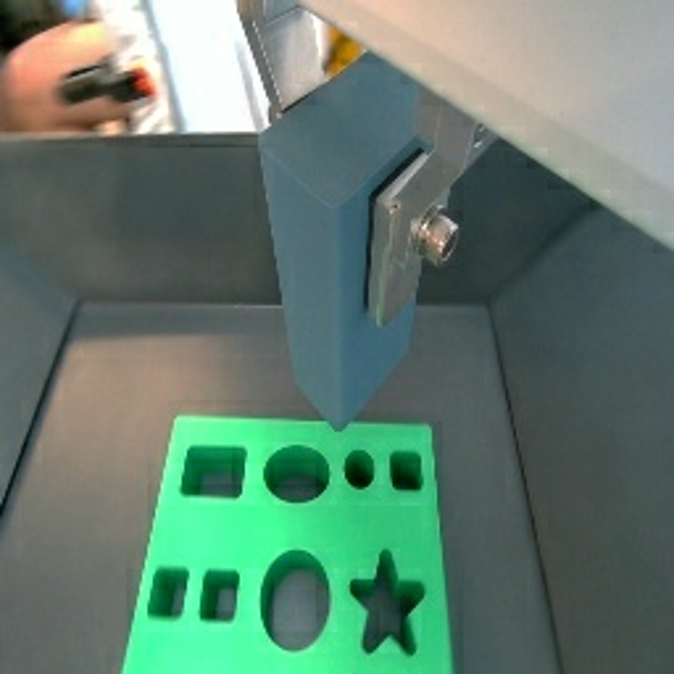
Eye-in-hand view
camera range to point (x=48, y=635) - 33.9 cm
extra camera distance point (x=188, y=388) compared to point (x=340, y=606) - 13.9 cm
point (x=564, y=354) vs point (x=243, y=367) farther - point (x=243, y=367)
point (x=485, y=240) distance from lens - 44.0 cm
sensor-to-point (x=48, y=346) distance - 45.1 cm
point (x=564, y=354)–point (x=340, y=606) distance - 27.0 cm
